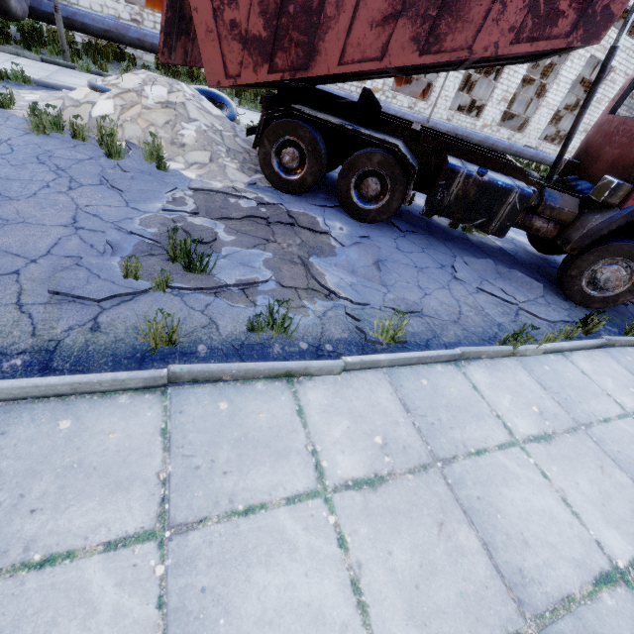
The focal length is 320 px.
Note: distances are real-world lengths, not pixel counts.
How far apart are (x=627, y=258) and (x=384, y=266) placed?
3.99 meters

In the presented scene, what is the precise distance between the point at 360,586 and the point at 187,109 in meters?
7.93

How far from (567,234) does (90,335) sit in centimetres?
696

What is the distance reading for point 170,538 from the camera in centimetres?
177

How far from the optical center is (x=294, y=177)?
5.97 m

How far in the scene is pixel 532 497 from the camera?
2.57 meters

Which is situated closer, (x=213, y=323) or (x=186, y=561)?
(x=186, y=561)

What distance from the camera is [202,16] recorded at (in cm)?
482

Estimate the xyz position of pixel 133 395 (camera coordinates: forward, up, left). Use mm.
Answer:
(2338, -581, 1355)

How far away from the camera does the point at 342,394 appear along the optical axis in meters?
2.86

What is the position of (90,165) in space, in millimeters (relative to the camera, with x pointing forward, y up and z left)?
(4996, 2381, 3568)

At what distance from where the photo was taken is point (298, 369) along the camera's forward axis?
2.80m

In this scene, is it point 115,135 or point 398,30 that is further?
point 115,135

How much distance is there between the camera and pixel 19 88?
6914mm

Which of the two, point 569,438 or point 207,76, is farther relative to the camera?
point 207,76

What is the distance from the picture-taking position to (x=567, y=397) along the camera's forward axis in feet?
12.1

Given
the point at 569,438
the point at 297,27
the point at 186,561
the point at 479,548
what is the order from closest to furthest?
1. the point at 186,561
2. the point at 479,548
3. the point at 569,438
4. the point at 297,27

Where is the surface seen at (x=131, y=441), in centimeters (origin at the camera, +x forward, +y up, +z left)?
(210, -82, 123)

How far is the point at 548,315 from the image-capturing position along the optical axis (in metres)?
5.13

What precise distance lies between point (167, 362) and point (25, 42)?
45.6 feet

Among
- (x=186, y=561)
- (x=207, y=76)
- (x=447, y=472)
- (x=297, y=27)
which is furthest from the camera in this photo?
(x=207, y=76)

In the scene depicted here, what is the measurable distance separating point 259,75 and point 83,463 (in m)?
5.69

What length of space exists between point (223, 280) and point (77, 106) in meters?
5.64
